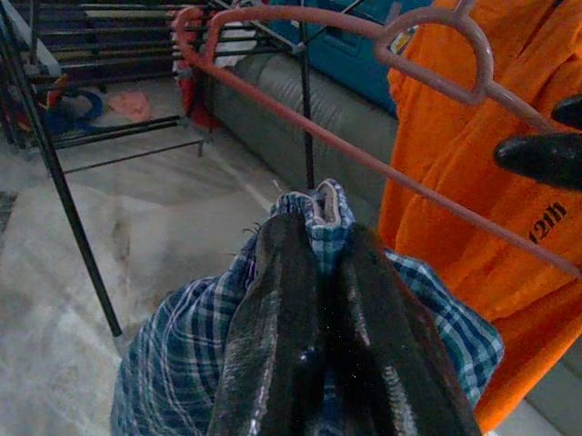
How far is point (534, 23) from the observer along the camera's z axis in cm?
34.7

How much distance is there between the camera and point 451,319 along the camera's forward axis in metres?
0.105

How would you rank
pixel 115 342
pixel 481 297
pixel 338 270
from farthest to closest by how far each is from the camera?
pixel 115 342 > pixel 481 297 > pixel 338 270

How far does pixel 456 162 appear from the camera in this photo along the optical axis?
1.301ft

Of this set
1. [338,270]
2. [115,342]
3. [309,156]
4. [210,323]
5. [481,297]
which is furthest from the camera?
[309,156]

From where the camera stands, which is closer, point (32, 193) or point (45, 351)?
point (45, 351)

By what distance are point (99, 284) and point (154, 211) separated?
0.411 m

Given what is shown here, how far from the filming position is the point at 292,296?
0.209 feet

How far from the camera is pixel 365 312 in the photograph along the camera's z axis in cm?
6.2

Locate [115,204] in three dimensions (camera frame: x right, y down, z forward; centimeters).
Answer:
(-50.9, -3.6, 104.4)

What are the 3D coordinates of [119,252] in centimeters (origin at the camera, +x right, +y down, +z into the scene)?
(-44.3, 8.9, 93.3)

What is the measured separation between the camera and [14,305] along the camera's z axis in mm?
785

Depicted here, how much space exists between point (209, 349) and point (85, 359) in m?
0.785

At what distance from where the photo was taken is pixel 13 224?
92.8cm

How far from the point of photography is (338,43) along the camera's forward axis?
889 mm

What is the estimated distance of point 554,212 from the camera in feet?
1.080

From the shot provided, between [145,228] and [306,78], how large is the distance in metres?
0.579

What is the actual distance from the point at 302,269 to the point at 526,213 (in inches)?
14.19

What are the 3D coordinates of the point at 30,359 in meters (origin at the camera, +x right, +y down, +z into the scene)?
(-0.515, 0.276, 0.717)

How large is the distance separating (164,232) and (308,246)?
3.279 feet

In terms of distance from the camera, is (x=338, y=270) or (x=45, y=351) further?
(x=45, y=351)

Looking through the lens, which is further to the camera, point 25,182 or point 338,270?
point 25,182

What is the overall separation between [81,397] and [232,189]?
689mm
